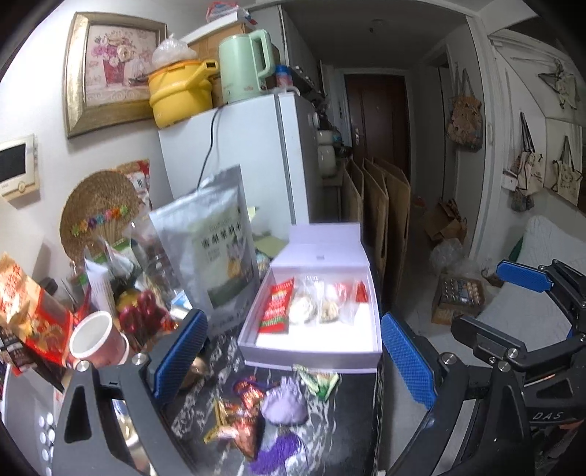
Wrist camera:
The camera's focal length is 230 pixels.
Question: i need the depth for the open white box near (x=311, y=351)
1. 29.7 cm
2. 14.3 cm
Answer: 1. 29.7 cm

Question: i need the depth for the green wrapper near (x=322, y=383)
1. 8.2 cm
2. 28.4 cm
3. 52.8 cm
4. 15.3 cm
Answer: 2. 28.4 cm

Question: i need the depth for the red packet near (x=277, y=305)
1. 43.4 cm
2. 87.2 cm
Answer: 1. 43.4 cm

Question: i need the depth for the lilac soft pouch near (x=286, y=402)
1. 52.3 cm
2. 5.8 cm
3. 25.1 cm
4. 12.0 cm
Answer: 3. 25.1 cm

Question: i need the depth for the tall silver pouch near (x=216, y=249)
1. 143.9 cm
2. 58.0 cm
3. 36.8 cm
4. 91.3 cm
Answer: 3. 36.8 cm

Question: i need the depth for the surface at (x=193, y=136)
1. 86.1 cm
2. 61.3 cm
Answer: 2. 61.3 cm

